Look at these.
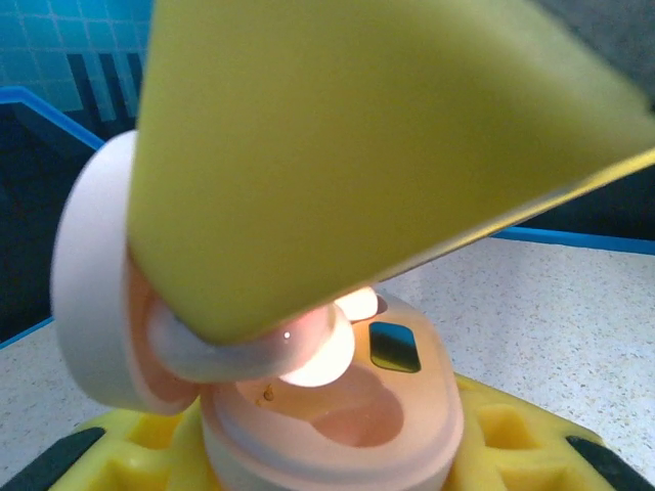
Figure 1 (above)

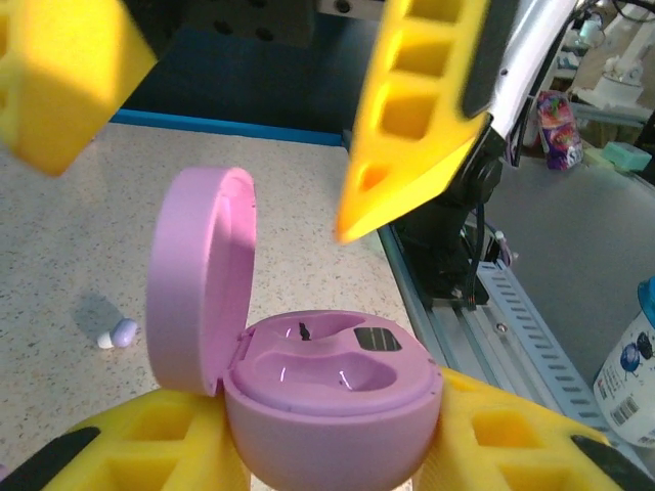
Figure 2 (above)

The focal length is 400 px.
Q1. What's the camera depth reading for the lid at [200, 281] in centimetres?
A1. 5.2

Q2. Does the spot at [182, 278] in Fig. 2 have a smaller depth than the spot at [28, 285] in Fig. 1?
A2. Yep

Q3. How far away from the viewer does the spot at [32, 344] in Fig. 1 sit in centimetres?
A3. 43.6

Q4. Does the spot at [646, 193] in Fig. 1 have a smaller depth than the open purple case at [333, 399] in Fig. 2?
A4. Nope

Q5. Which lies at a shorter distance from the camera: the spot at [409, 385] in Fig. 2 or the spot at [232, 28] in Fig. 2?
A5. spot at [409, 385] in Fig. 2

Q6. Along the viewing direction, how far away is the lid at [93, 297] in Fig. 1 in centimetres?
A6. 3.8

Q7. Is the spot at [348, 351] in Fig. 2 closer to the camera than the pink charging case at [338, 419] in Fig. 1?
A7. Nope

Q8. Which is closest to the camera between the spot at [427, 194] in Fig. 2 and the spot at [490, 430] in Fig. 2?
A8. spot at [490, 430] in Fig. 2

